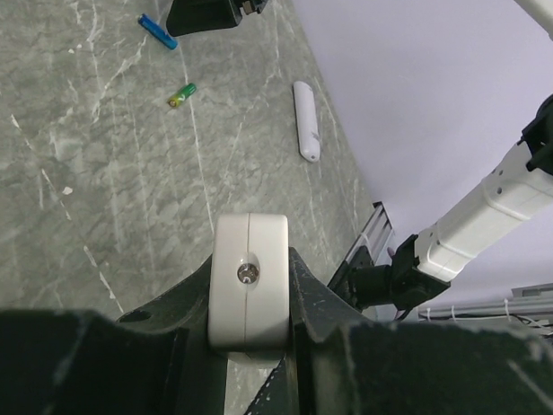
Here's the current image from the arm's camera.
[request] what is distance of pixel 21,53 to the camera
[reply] 25.6 centimetres
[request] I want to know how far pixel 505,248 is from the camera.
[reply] 72.5 centimetres
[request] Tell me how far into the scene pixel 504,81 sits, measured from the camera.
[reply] 62.4 centimetres
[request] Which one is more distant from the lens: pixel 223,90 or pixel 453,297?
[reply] Pixel 453,297
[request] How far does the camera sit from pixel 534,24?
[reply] 57.7 centimetres
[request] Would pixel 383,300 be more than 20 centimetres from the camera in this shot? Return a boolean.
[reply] True
